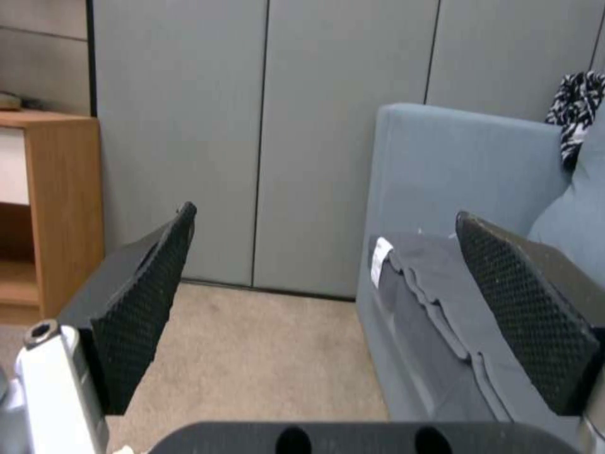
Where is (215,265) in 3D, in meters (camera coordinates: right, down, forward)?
(-0.321, 0.107, 1.127)

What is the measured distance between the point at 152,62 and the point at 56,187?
0.401m

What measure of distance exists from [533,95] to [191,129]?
114.4cm

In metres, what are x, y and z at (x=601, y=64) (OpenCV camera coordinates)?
(0.969, -0.397, 0.979)

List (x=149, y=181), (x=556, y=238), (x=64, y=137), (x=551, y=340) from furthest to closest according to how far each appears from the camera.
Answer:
(x=149, y=181)
(x=64, y=137)
(x=556, y=238)
(x=551, y=340)

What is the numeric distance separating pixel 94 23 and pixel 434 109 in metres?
1.065

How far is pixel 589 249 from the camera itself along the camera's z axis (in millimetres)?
616

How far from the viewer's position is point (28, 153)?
74.0 cm

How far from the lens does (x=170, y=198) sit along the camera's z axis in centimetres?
107.4

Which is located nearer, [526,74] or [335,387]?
[335,387]

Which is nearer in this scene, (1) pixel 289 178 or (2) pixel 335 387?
(2) pixel 335 387

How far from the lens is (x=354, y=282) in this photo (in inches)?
44.61

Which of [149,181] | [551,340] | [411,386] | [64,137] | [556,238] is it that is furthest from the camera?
[149,181]

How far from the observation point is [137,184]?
3.479 feet

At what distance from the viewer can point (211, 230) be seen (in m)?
1.097

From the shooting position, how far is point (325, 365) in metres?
0.830

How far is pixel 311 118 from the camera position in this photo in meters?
1.022

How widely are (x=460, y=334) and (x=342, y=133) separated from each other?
705 millimetres

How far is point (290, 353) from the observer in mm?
856

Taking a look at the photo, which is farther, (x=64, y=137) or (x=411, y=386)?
(x=64, y=137)

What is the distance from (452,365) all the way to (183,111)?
953 millimetres

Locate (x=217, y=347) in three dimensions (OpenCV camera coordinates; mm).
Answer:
(-235, 251, 846)

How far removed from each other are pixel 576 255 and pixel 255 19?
0.964 meters
